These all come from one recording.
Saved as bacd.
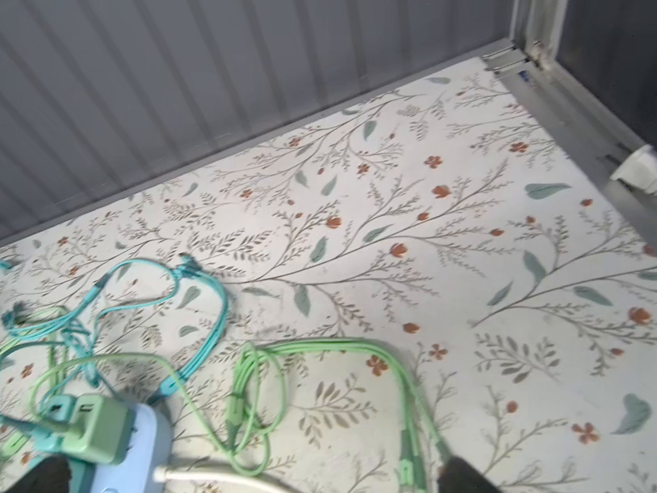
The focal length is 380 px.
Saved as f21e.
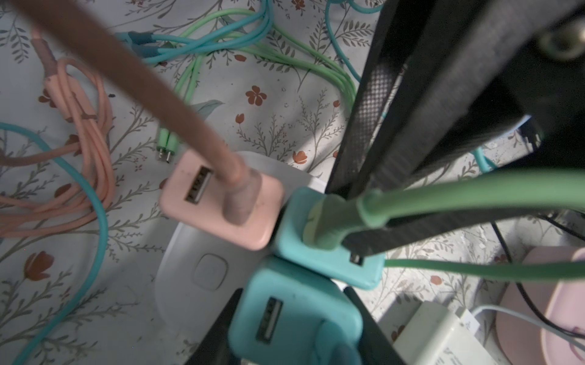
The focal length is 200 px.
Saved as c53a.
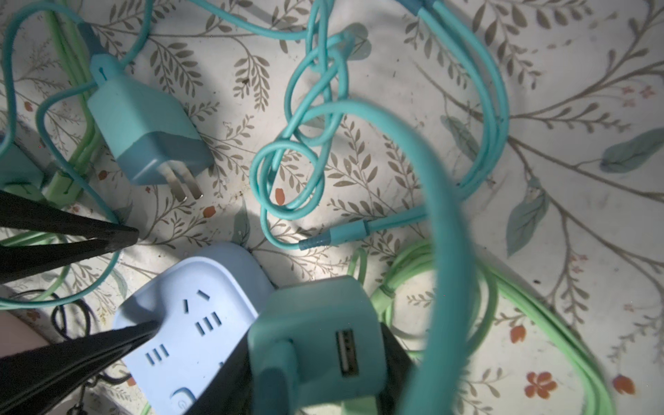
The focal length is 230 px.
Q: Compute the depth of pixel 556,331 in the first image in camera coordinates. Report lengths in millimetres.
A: 309 millimetres
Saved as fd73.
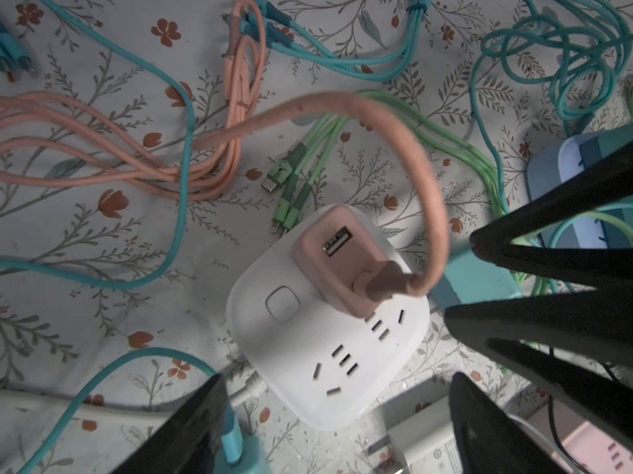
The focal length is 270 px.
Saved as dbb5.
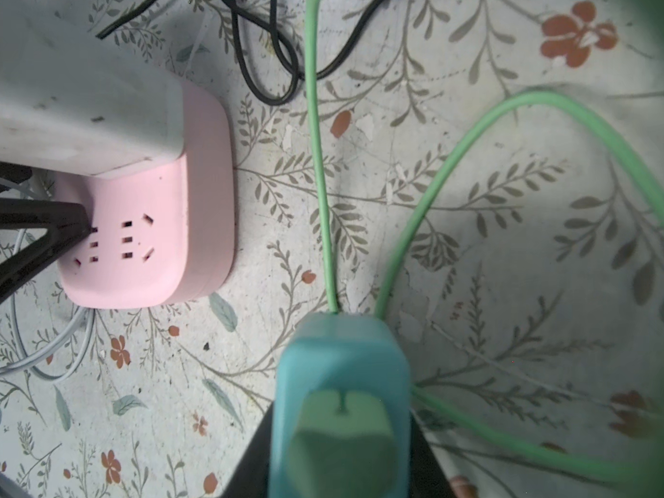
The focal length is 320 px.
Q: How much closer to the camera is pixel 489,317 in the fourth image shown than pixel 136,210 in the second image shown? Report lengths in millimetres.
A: 51 millimetres
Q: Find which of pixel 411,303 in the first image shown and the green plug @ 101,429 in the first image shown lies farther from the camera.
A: pixel 411,303 in the first image shown
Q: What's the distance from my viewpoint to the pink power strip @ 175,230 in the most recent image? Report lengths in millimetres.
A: 130 millimetres
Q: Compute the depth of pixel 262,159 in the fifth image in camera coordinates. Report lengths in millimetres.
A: 147 millimetres
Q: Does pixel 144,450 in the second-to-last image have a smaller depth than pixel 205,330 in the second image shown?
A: yes
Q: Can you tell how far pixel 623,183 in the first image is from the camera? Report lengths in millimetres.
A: 374 millimetres
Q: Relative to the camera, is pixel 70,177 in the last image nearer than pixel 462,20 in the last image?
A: no
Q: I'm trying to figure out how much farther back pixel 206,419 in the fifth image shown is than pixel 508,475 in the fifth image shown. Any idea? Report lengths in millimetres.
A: 60 millimetres
